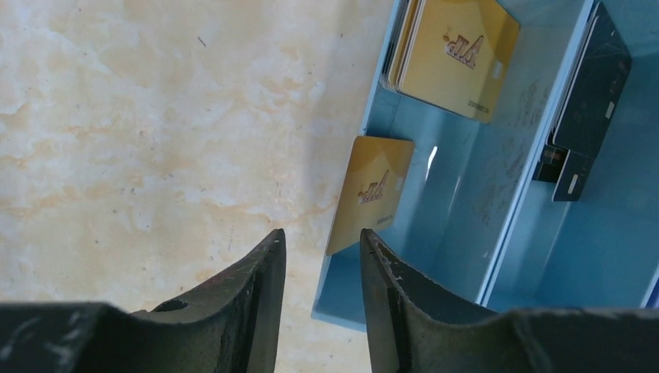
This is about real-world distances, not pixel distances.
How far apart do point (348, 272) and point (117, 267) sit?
161 mm

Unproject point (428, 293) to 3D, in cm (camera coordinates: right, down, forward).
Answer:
(2.3, 2.5, 8.1)

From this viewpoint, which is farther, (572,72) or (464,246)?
(464,246)

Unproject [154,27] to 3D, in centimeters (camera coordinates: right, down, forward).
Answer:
(-10.4, -9.5, 21.1)

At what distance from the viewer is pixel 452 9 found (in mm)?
150

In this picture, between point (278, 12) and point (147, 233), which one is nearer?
point (278, 12)

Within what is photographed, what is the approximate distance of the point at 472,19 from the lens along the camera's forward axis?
0.522ft

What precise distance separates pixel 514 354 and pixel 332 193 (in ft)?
0.649

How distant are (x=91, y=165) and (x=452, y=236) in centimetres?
23.1

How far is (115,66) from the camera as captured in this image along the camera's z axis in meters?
0.216

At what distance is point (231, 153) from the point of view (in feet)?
0.740

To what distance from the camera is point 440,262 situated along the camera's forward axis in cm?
22.0

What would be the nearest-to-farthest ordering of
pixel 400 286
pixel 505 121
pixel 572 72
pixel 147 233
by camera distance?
1. pixel 400 286
2. pixel 572 72
3. pixel 505 121
4. pixel 147 233

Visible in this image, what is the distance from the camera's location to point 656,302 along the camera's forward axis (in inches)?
6.33

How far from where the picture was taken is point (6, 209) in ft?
0.771

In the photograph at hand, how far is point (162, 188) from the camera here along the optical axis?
231mm

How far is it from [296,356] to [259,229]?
9.8cm

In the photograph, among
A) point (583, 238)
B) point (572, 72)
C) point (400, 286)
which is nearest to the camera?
point (400, 286)

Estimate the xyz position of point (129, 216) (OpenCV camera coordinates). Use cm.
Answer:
(-13.2, 2.0, 23.5)

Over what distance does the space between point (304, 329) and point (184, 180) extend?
0.427 feet

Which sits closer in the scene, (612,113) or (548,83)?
(548,83)

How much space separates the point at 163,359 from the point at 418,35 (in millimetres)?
140

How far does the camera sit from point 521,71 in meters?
0.175
